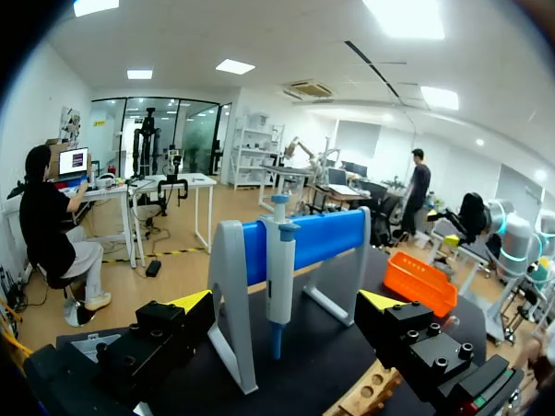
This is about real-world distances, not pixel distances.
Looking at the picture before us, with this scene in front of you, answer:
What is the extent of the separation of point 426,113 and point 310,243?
405.8 cm

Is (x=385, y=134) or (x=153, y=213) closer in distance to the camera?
(x=153, y=213)

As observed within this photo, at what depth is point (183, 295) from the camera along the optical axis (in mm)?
1266

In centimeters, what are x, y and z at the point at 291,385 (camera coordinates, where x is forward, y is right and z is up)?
(23.2, 2.2, -30.3)

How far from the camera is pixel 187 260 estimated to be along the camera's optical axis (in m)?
1.698

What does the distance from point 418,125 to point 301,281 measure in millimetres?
4896

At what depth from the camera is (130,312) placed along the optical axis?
3.087 ft

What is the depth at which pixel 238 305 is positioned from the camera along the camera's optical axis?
18.6cm

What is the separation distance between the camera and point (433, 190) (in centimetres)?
370.5

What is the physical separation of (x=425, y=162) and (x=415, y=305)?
17.618ft

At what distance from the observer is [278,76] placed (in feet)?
10.808

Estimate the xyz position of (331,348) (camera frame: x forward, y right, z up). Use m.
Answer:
(0.319, 0.111, -0.291)

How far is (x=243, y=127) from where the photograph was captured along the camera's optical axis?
4203mm

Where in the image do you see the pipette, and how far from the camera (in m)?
(281, 268), 0.193 m

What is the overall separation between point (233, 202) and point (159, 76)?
11.424 ft

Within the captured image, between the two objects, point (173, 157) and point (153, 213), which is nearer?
point (173, 157)

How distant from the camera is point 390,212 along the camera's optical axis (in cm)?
185.6

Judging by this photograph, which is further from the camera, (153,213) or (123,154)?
(123,154)
